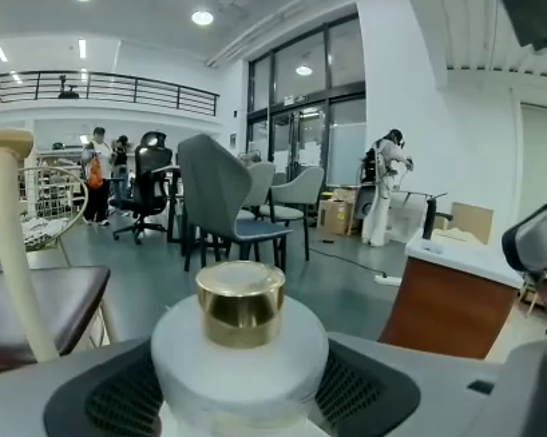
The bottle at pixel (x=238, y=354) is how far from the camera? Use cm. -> I'd estimate 4.9cm.
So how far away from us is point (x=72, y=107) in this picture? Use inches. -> It's 115.7in away.
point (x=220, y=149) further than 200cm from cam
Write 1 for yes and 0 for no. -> 0
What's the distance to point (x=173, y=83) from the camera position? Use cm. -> Close to 480.1cm.
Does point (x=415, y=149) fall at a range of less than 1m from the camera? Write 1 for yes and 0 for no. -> 0
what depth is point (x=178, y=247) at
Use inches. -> Its depth is about 70.9in.
